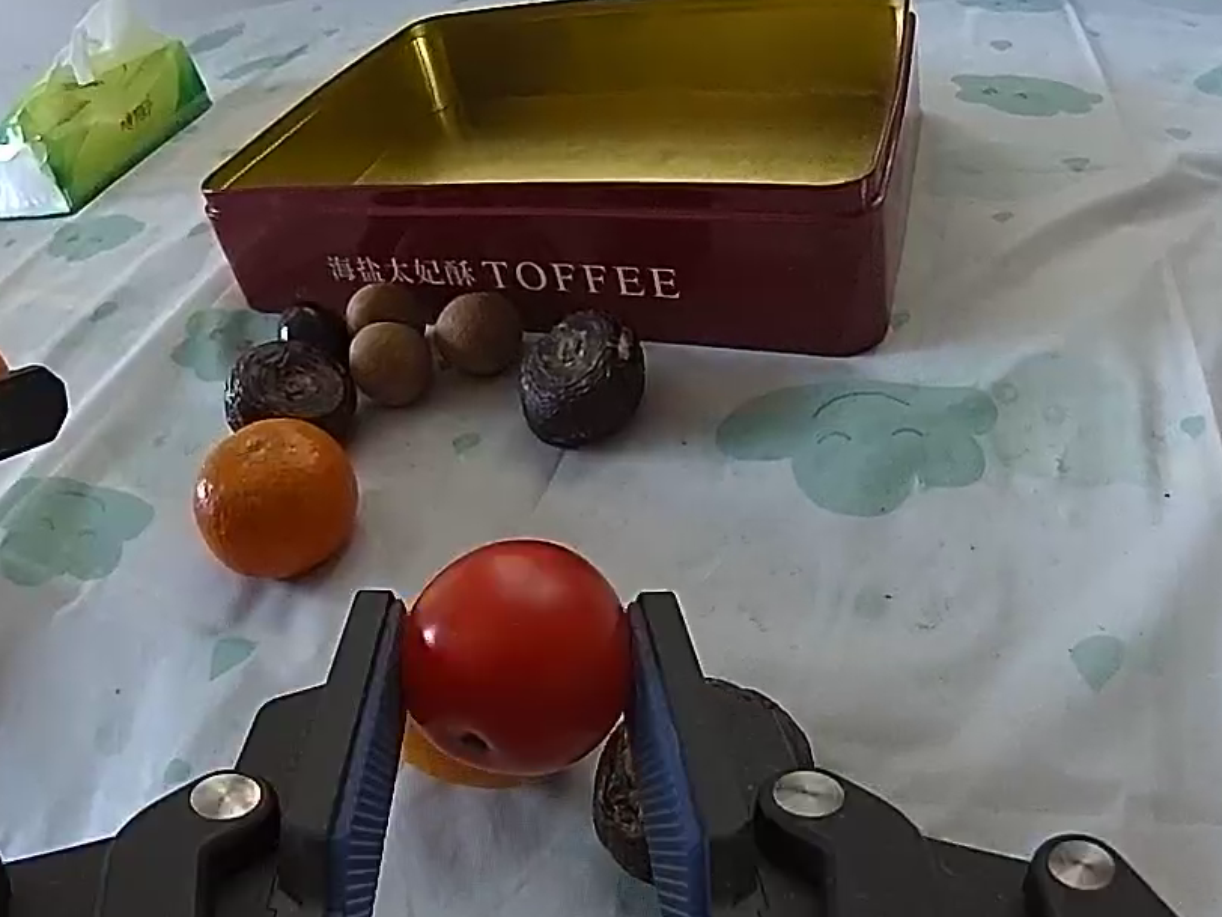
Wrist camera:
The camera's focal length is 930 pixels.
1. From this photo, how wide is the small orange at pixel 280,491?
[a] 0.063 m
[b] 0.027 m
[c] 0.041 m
c
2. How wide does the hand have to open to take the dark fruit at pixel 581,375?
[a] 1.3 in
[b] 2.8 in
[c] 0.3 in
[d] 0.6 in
a
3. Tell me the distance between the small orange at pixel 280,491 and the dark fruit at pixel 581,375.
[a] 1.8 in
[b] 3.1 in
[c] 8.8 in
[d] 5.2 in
b
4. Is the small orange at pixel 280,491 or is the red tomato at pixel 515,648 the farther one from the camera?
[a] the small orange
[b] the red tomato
a
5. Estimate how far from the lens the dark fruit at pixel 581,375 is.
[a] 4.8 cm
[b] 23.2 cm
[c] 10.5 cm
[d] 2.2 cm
b
